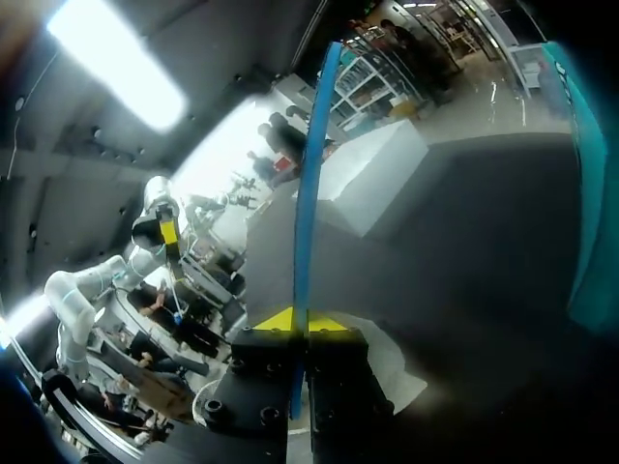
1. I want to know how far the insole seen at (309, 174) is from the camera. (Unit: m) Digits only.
0.08
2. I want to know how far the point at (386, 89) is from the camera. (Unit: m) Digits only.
2.49
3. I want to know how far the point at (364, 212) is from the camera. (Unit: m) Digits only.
0.39
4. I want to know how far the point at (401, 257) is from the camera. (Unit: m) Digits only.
0.28
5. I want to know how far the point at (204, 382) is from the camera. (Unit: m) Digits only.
2.02
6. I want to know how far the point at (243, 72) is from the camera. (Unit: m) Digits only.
3.55
